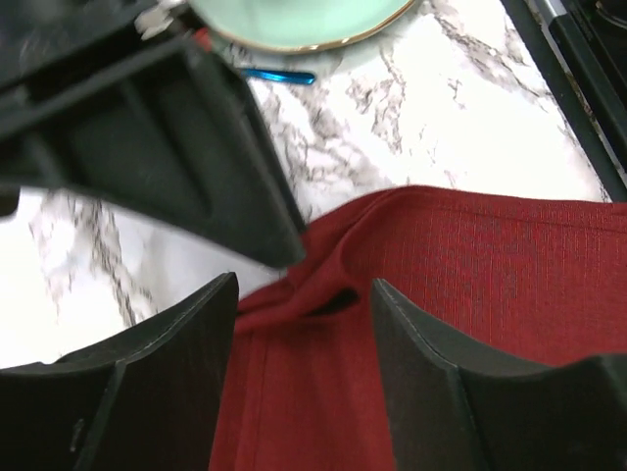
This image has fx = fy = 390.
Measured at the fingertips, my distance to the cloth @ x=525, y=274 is 14.7 centimetres.
